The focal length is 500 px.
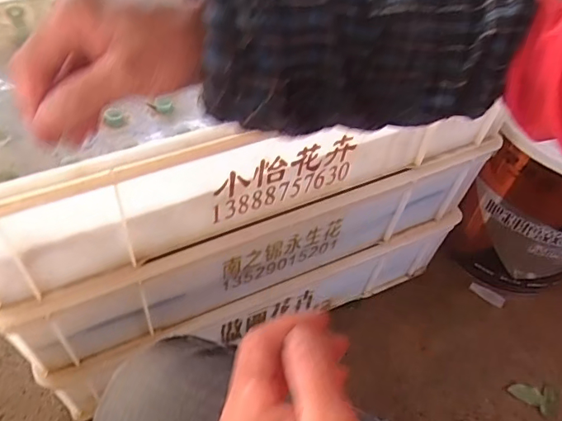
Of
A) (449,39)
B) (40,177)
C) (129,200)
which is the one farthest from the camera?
(129,200)

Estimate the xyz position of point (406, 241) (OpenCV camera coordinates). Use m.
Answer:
(0.189, 0.047, 0.767)

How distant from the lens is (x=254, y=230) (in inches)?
21.67

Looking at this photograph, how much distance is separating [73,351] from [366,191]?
0.38 meters

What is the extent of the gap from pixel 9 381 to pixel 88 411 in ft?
0.45

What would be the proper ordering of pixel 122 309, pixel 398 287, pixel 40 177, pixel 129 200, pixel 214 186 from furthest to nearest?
1. pixel 398 287
2. pixel 122 309
3. pixel 214 186
4. pixel 129 200
5. pixel 40 177

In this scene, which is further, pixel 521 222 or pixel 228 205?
pixel 521 222

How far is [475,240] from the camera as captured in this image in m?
0.89

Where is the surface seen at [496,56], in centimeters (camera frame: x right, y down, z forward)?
(13.4, -9.6, 32.1)

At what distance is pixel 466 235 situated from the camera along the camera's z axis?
894mm

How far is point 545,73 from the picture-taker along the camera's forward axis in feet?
1.03

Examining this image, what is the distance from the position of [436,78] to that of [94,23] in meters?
0.21

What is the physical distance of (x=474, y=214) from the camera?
87.4 cm

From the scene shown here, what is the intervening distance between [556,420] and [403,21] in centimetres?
71.8

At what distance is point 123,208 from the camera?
0.42 metres

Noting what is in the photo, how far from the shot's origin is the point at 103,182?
1.249 feet

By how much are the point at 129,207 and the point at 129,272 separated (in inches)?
3.62

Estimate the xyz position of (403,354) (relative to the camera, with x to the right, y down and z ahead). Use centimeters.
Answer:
(19.4, 22.9, 80.2)

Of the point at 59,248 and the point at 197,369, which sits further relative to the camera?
the point at 59,248

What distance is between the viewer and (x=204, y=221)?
0.51m

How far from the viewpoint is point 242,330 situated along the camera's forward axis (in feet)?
2.42

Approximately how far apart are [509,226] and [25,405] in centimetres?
76.5

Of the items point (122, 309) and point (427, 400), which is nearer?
point (122, 309)
